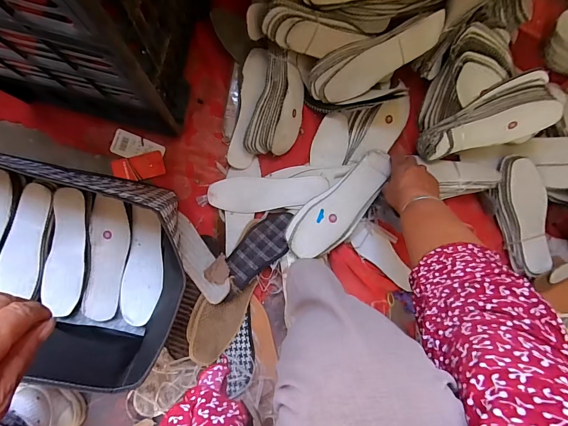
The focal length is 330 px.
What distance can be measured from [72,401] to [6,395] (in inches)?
17.98

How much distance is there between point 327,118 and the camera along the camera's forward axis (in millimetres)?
639

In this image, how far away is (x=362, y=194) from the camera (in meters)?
0.594

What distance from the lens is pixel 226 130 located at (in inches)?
23.83

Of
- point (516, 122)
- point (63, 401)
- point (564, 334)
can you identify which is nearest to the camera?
point (564, 334)

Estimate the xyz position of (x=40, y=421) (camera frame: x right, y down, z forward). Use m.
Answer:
(-0.379, 0.325, 0.482)

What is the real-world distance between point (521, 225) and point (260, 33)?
626mm

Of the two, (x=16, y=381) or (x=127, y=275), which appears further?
(x=127, y=275)

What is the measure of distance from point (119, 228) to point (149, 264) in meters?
0.083

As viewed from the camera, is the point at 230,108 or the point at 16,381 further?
the point at 230,108

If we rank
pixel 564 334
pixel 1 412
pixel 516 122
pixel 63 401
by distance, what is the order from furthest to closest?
pixel 516 122 → pixel 63 401 → pixel 564 334 → pixel 1 412

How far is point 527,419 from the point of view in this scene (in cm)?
17.8

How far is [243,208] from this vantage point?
0.606m

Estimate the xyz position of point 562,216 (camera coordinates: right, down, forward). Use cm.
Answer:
(59.1, 0.7, 73.8)

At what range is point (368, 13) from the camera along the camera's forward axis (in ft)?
1.977

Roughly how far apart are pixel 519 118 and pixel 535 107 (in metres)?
0.028

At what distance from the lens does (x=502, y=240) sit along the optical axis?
0.712 meters

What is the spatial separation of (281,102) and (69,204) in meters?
0.406

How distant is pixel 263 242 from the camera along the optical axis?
0.594 meters

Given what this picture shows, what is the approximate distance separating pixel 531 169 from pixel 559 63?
0.253 meters

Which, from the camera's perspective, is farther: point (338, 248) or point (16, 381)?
point (338, 248)

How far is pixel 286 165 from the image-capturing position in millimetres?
634

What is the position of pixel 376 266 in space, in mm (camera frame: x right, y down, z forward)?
(177, 104, 648)
